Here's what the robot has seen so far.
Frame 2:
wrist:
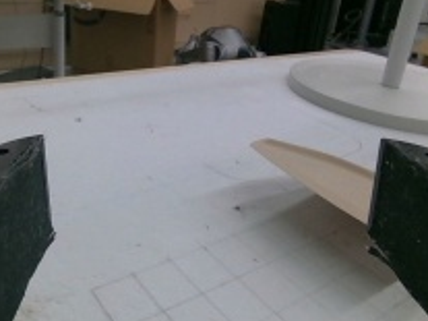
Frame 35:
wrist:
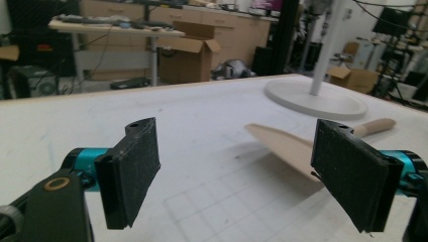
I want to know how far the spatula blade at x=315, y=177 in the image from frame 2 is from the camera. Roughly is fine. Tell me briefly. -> Roughly 24 cm.
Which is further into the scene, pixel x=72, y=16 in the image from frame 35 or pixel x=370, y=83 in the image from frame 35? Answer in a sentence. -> Pixel x=370, y=83 in the image from frame 35 lies farther out.
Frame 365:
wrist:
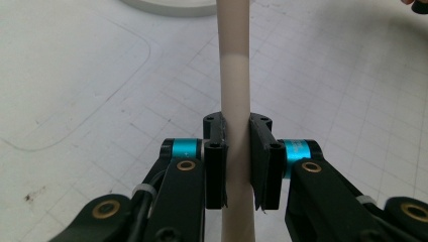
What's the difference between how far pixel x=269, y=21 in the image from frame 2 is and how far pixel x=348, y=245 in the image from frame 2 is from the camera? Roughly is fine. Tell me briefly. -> By about 310 cm.
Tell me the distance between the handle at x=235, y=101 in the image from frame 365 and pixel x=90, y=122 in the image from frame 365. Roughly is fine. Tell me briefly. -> Around 14 cm.
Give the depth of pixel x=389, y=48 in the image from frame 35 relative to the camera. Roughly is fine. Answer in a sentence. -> Its depth is about 307 cm.
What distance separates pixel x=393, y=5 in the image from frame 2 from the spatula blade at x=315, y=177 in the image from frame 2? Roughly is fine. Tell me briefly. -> About 412 cm, straight-line.
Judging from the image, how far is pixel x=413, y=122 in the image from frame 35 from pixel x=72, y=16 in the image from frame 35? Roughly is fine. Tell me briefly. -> Looks like 185 cm.
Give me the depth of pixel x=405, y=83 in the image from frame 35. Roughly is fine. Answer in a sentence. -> It's 297 cm away.
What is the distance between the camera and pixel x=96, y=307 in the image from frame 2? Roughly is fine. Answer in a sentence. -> The camera is 18 cm from pixel x=96, y=307 in the image from frame 2.
